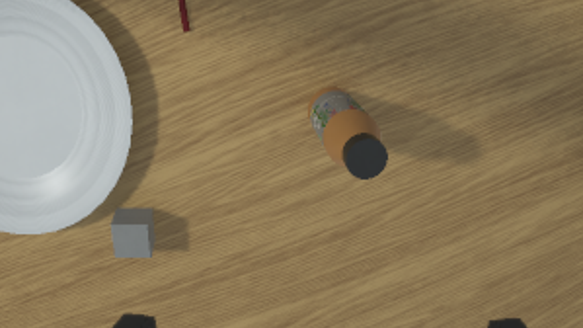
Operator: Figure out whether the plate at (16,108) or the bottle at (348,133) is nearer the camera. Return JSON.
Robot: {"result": "bottle"}
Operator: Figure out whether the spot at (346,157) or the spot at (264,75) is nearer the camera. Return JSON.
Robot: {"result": "spot at (346,157)"}
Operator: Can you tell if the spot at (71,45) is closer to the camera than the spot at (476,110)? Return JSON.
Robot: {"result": true}
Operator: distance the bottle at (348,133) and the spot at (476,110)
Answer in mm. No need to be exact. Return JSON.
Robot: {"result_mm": 189}
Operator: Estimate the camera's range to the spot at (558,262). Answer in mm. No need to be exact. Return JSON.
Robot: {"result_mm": 577}
